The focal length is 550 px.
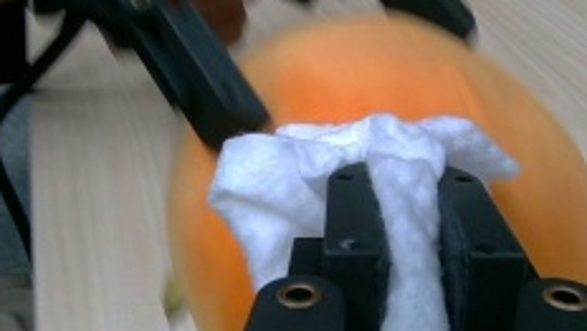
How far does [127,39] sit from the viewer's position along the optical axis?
0.484ft

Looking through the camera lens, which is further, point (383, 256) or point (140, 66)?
point (140, 66)

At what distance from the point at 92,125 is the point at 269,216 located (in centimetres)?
24.8

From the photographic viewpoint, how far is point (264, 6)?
0.377m

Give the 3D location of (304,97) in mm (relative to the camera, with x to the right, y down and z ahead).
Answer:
(3, -15, 119)

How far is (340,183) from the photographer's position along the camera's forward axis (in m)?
0.089

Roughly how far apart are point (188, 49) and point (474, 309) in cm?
9.4

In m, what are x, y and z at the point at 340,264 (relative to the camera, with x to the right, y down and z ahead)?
(0.006, 0.013, 0.072)

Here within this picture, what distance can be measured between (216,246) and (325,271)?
0.041 meters

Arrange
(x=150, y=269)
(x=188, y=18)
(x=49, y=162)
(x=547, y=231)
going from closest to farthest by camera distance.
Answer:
(x=547, y=231)
(x=188, y=18)
(x=150, y=269)
(x=49, y=162)

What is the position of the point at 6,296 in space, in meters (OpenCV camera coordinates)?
(-0.192, 0.088, 0.386)

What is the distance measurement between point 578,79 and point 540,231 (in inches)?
7.63

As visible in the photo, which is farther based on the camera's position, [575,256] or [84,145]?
[84,145]

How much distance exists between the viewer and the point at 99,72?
35.2 centimetres

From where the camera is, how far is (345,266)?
72 millimetres

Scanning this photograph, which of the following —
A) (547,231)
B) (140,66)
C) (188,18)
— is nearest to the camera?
(547,231)

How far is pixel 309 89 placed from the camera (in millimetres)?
120

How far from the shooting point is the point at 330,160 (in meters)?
0.094

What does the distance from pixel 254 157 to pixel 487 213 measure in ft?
0.126

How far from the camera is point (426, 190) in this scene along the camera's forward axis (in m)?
0.090

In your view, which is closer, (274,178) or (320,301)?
(320,301)

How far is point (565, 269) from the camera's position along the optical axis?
0.117 metres

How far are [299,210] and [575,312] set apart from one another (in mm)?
45
